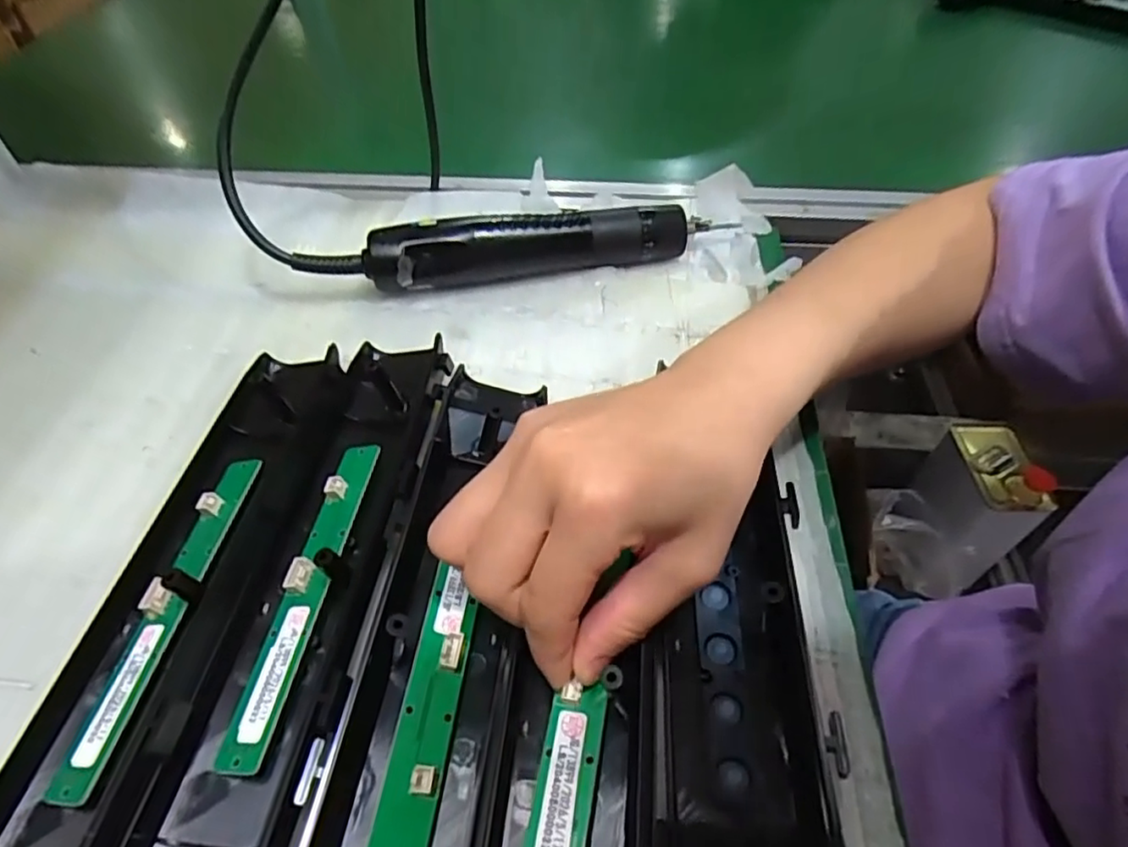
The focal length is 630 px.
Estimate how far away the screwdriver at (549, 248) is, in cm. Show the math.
Edge pixels: (364, 272), (739, 224)
True size across the line of sight ≈ 23.5 cm
Size in the image = sqrt((739 - 364)^2 + (272 - 224)^2) = 378 px
Distance = focal length * true size / size in the image = 630 * 23.5 / 378 = 39.2 cm
